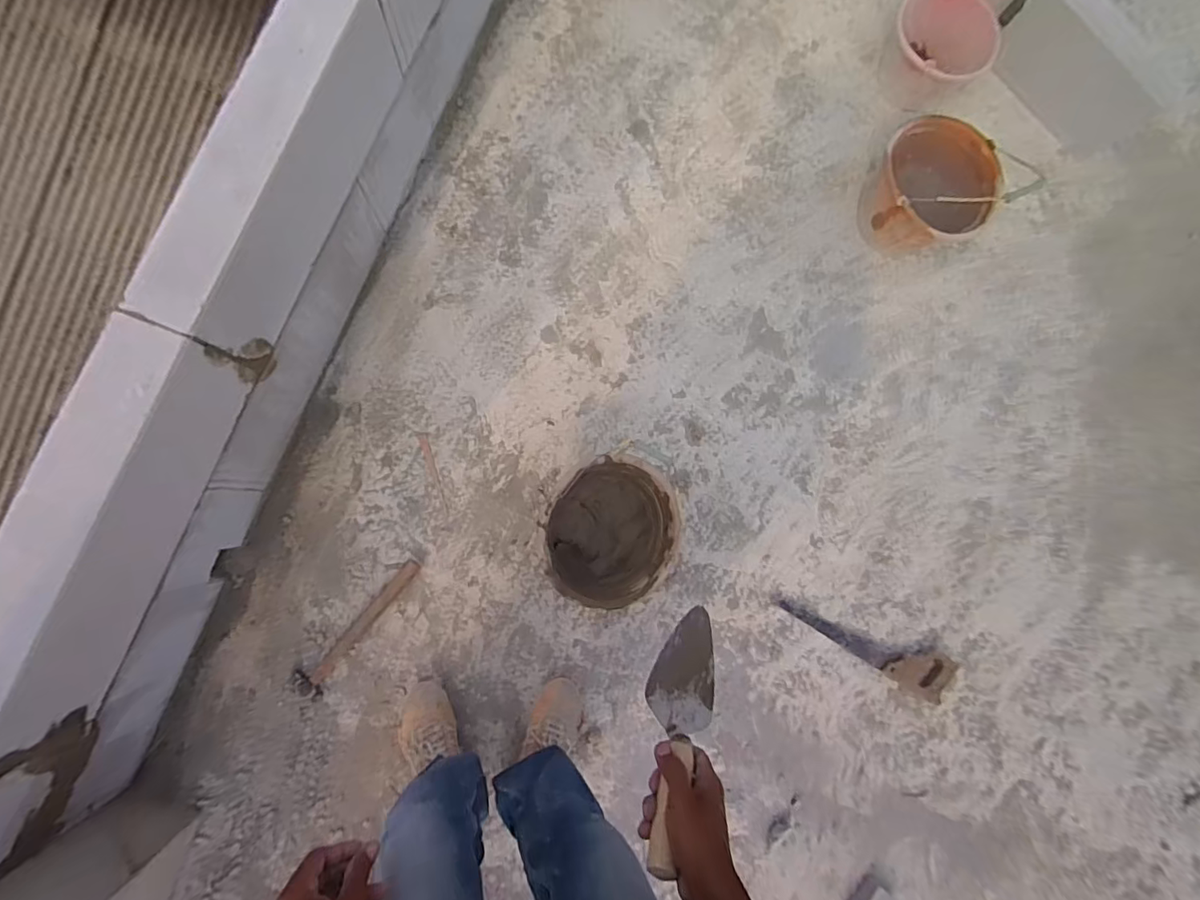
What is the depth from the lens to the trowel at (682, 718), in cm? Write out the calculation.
Edges: (675, 626), (675, 880)
True size parallel to the image plane ≈ 30.1 cm
Size in the image = 880 − 626 = 254 px
Focal length ≈ 540 px
Depth = focal length × true size / size in the image = 540 × 30.1 / 254 = 64.0 cm
